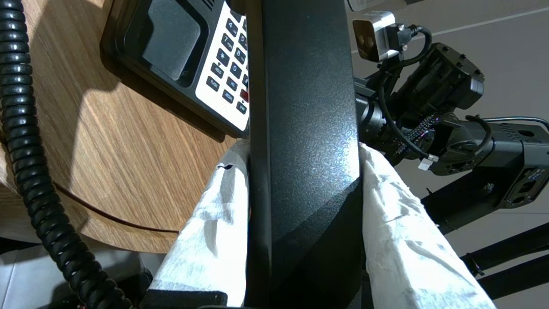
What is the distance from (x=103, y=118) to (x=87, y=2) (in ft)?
0.25

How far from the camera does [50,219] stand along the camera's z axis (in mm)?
163

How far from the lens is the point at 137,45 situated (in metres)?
0.23

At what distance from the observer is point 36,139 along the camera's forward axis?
0.589 feet

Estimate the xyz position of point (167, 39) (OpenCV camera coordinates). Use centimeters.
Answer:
(-7.6, -8.3, 24.3)

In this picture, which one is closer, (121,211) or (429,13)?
(121,211)

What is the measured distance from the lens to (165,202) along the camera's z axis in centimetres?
27.8

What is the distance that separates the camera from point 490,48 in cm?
88.3

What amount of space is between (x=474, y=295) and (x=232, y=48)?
275 mm

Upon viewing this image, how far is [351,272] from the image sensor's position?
3.60 inches

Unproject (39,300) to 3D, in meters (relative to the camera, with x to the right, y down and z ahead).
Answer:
(-0.378, 0.235, 0.518)

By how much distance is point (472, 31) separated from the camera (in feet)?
3.00

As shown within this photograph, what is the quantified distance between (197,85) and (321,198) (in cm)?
19.7

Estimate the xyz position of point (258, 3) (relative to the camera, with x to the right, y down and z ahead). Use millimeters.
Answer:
(-5, -46, 103)

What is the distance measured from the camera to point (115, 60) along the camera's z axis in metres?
0.23

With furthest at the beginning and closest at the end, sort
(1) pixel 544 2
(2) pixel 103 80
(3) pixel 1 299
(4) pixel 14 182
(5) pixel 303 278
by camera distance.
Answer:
1. (1) pixel 544 2
2. (3) pixel 1 299
3. (2) pixel 103 80
4. (4) pixel 14 182
5. (5) pixel 303 278

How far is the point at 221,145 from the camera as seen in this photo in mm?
333

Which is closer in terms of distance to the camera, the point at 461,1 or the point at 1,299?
the point at 1,299

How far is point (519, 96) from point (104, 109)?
95.3cm

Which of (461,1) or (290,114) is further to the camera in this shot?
(461,1)

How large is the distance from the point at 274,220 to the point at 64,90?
185mm

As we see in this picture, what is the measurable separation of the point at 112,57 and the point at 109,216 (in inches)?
4.31

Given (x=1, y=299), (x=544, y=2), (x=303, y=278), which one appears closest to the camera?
(x=303, y=278)
